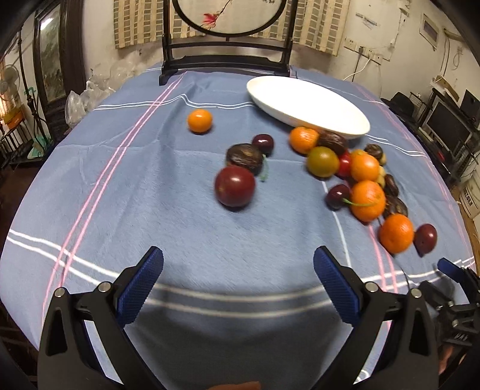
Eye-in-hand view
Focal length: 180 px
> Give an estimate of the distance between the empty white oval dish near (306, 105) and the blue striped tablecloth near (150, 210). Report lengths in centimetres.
Around 35.6 cm
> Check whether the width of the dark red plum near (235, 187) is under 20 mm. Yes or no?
No
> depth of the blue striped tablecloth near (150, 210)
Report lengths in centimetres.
Around 16.2 cm
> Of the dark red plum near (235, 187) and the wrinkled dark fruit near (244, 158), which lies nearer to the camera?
The dark red plum
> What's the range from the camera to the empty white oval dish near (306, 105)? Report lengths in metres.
Around 0.338 m
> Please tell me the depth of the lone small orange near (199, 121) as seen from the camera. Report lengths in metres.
Around 0.234 m
